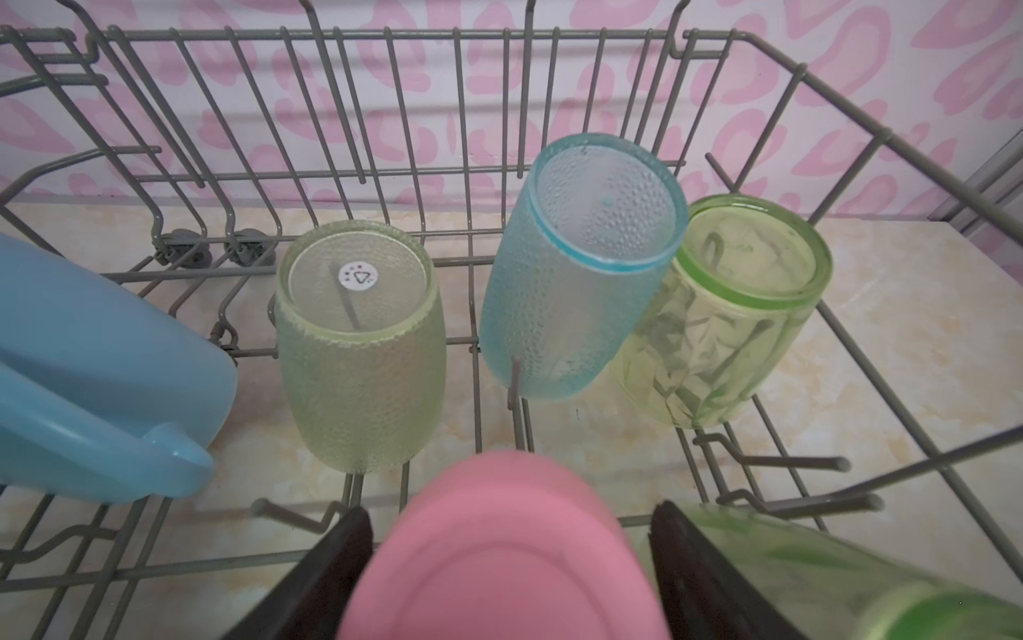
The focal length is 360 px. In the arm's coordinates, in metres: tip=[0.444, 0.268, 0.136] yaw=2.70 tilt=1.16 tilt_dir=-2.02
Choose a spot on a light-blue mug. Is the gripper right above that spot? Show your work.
Light-blue mug: at (115, 385)
Going straight down, the gripper lands at: (505, 527)
Offset right in the image ≈ -0.156 m
Offset up in the image ≈ 0.054 m
Image right, in the arm's axes = (cos(yaw), sin(yaw)) = (cos(2.70), sin(2.70)) = (-0.904, 0.427)
Image up, in the arm's axes = (-sin(yaw), cos(yaw)) = (-0.427, -0.904)
Move = offset right × image right + offset up × image up = -0.156 × (-0.904, 0.427) + 0.054 × (-0.427, -0.904) = (0.118, -0.115) m
Goal = tip + move = (0.444, 0.268) + (0.118, -0.115) = (0.562, 0.153) m
Length of the move = √(0.118² + (-0.115)²) = 0.165 m
Lined up (within 0.02 m)? 0.165 ≥ 0.02, so no
